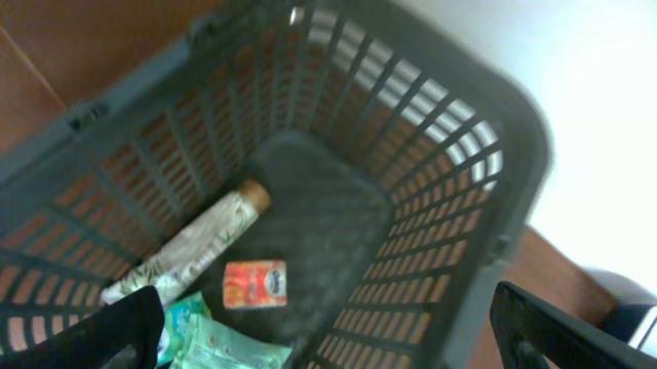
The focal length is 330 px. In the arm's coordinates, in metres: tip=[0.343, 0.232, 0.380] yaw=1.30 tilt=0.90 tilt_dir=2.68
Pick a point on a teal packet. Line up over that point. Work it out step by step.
Teal packet: pixel (218, 347)
Spot straight below the gripper: (260, 326)
Error right in the picture ≈ -0.046 m
Error up in the picture ≈ -0.024 m
Picture right, in the arm's axes = (cos(yaw), sin(yaw)) = (cos(1.30), sin(1.30)) = (0.267, 0.964)
Picture up, in the arm's axes = (-sin(yaw), cos(yaw)) = (-0.964, 0.267)
Move = error right × picture right + error up × picture up = -0.046 × (0.267, 0.964) + (-0.024) × (-0.964, 0.267) = (0.011, -0.051) m
New position = tip + move = (0.343, 0.232) + (0.011, -0.051) = (0.354, 0.181) m
Length of the move = √(0.011² + (-0.051)²) = 0.052 m
Lined up already (within 0.02 m)? 0.052 ≥ 0.02, so no
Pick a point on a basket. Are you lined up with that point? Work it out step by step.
Basket: pixel (311, 96)
Spot straight below the gripper: (260, 326)
Error right in the picture ≈ 0.038 m
Error up in the picture ≈ 0.287 m
Picture right, in the arm's axes = (cos(yaw), sin(yaw)) = (cos(1.30), sin(1.30)) = (0.267, 0.964)
Picture up, in the arm's axes = (-sin(yaw), cos(yaw)) = (-0.964, 0.267)
Move = error right × picture right + error up × picture up = 0.038 × (0.267, 0.964) + 0.287 × (-0.964, 0.267) = (-0.267, 0.113) m
New position = tip + move = (0.343, 0.232) + (-0.267, 0.113) = (0.076, 0.345) m
Length of the move = √((-0.267)² + 0.113²) = 0.290 m
Lined up (within 0.02 m)? 0.290 ≥ 0.02, so no
